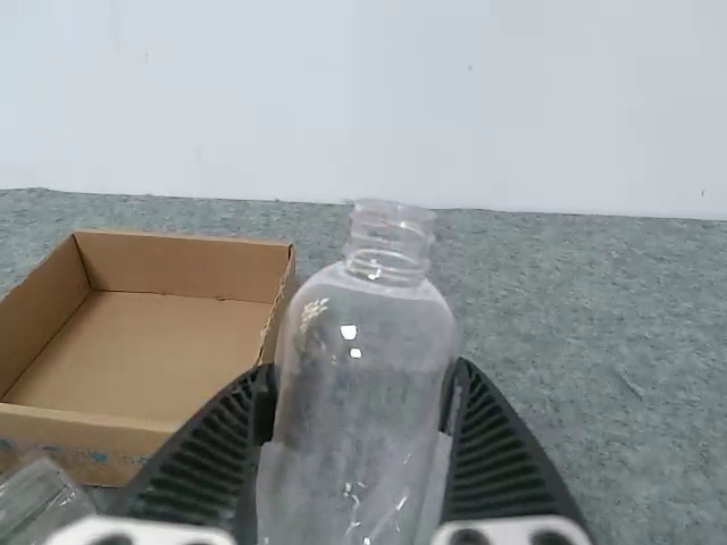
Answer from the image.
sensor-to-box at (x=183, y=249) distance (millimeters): 354
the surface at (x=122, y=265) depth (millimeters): 368
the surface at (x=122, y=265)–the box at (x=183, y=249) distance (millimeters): 52
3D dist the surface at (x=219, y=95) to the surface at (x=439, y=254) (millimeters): 237
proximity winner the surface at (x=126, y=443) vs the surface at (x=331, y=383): surface at (x=331, y=383)
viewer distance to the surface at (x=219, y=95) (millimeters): 451
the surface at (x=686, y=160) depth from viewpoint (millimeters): 466
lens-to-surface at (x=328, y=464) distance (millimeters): 126
